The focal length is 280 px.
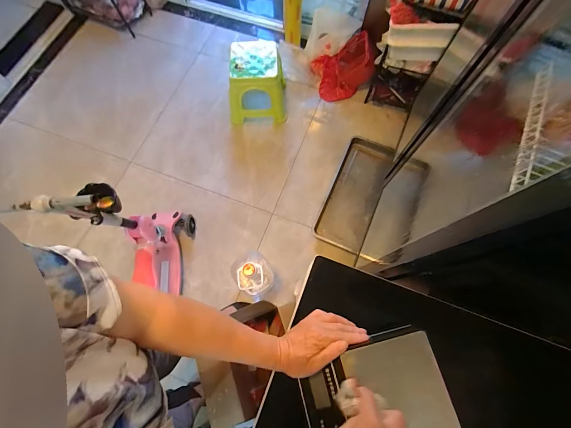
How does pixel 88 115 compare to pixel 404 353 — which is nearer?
pixel 404 353

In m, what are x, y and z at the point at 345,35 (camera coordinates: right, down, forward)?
(0.325, -0.957, 1.480)

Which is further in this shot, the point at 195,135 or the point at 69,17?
the point at 69,17

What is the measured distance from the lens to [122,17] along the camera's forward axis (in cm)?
169.8

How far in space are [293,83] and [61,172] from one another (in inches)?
51.15

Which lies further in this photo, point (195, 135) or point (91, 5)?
point (91, 5)

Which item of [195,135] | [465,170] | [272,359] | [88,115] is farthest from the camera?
[88,115]

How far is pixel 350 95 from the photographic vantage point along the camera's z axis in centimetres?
151.0

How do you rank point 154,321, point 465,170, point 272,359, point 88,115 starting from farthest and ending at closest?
point 88,115, point 465,170, point 272,359, point 154,321

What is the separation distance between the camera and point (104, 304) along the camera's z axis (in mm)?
271

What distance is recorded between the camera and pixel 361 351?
431 millimetres

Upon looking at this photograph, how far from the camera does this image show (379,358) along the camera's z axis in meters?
0.428

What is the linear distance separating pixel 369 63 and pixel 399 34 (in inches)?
11.00

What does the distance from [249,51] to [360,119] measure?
2.200ft

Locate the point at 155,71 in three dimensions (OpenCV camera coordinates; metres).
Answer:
(-0.846, -0.923, 1.790)

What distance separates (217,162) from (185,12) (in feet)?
3.529

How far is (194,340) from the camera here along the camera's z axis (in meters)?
0.344

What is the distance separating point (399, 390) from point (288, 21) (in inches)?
63.74

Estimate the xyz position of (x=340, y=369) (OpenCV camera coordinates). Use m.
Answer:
(0.084, 0.238, 0.422)

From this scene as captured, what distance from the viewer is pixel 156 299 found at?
321 mm

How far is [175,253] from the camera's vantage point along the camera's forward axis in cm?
124.9

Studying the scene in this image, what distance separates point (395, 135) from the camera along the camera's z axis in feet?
4.708

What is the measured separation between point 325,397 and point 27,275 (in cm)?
41.6
